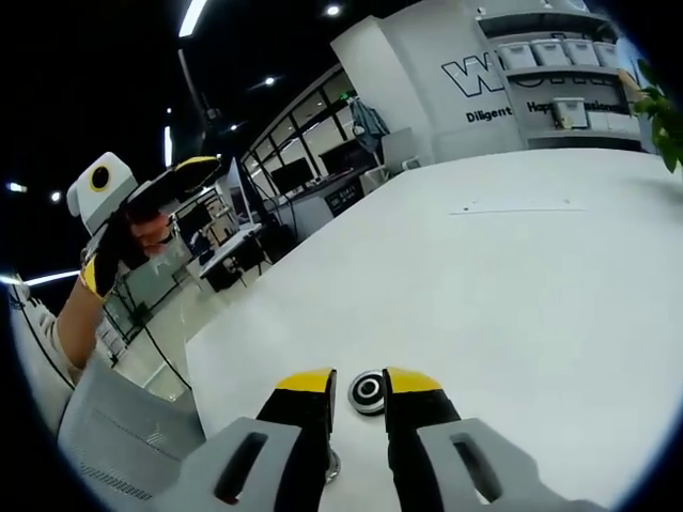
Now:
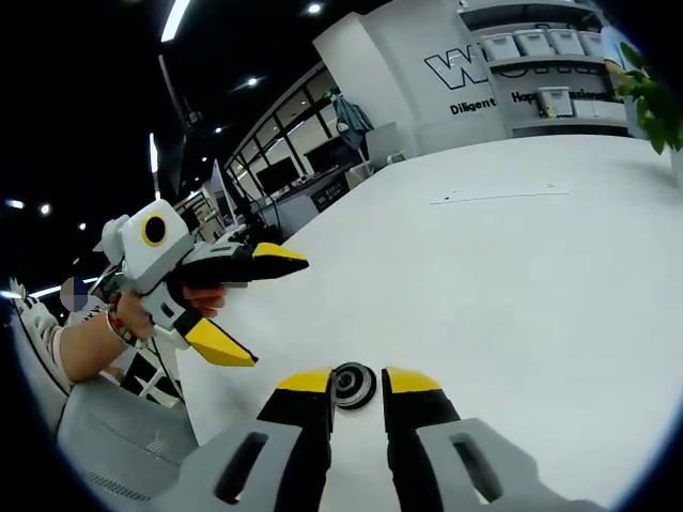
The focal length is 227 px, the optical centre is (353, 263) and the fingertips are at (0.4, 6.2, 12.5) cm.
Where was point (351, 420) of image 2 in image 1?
[372, 426]
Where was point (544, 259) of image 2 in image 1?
[557, 275]
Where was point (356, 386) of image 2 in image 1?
[379, 393]
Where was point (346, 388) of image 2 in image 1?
[369, 395]
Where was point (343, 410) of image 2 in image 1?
[363, 417]
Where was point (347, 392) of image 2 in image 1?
[370, 400]
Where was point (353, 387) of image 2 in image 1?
[376, 395]
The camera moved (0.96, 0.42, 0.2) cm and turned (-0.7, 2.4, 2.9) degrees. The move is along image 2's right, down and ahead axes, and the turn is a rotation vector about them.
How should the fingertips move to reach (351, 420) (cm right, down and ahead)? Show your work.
Same point in image 1: (372, 426)
Lens distortion: too large to triangulate
Depth ≈ 15.3 cm
Right of the camera ≈ -0.1 cm
Down from the camera ≈ 12.8 cm
From the fingertips = (right, down, depth) - fingertips = (-0.1, 12.8, 15.3) - (0.4, 6.2, 12.5) = (-0.5, 6.6, 2.8) cm
Would closing now pinch that exact spot? no
